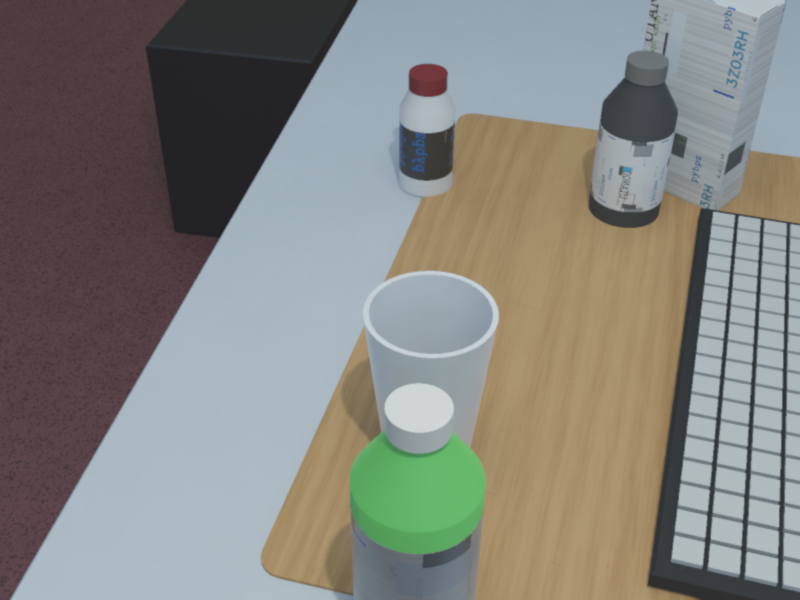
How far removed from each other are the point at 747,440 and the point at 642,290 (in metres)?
0.167

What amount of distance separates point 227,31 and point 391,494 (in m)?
1.493

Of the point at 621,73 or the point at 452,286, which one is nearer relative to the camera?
the point at 452,286

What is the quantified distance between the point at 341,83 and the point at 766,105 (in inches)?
15.63

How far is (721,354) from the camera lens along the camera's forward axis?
0.691 meters

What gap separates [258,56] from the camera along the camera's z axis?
69.27 inches

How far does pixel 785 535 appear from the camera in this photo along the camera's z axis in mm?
578

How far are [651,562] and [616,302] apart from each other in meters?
0.233

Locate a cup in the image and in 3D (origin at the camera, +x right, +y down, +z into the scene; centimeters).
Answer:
(432,328), at (1.9, 1.7, 62.7)

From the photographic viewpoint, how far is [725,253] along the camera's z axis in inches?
30.57

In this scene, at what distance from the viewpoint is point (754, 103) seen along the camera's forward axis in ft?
2.638

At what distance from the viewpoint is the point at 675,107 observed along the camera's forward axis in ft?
2.582

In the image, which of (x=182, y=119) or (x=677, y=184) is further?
(x=182, y=119)

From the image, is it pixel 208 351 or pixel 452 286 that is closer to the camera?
pixel 452 286

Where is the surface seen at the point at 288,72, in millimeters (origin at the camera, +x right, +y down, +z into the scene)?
(-184, -376, 1764)

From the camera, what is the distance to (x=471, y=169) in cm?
89.5

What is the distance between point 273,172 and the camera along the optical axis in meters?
0.894

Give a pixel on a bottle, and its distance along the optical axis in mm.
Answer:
[416, 504], 467 mm

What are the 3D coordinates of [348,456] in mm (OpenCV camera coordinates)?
(-31, 94, 644)
